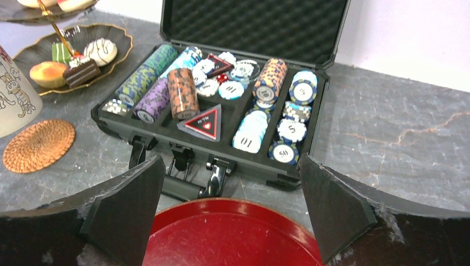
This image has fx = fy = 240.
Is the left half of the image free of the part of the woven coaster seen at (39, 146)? No
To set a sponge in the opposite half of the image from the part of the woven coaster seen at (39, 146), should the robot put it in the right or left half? Right
